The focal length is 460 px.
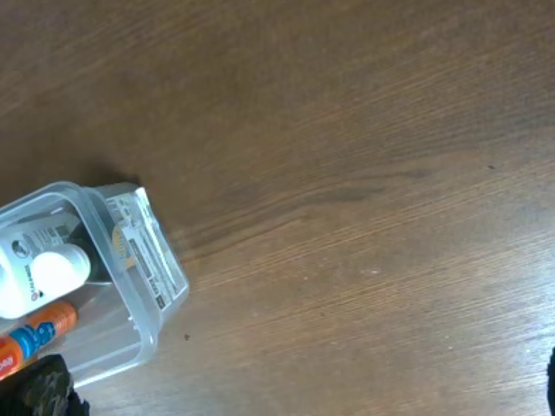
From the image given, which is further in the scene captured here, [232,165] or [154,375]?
[154,375]

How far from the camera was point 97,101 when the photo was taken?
38.7cm

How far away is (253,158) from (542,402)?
307 millimetres

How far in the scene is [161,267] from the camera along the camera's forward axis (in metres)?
0.369

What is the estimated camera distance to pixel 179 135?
37.9cm

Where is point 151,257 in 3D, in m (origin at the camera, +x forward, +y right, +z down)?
(0.358, -0.097, 0.038)

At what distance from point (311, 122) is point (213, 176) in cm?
9.1

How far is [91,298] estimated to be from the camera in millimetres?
428

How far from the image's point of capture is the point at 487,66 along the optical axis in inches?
12.78

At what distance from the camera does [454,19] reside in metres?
0.323

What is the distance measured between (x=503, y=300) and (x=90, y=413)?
0.396 metres

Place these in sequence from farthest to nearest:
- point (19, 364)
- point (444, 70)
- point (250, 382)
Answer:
point (250, 382) → point (19, 364) → point (444, 70)

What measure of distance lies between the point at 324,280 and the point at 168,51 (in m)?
0.222

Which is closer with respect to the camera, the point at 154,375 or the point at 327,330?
the point at 327,330

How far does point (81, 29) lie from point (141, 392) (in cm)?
32.7

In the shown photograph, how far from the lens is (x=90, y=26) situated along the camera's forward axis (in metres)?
0.376

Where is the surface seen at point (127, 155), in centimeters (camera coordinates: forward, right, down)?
(39.2, -12.6, -4.4)

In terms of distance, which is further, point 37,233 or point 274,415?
point 274,415

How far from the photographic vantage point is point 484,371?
14.49 inches

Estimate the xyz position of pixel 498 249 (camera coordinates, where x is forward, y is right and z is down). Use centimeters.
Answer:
(34.8, 17.0, 3.2)

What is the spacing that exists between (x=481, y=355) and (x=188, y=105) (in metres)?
0.312

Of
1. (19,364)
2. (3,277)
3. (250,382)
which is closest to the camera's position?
(3,277)

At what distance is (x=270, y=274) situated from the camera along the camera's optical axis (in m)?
0.388
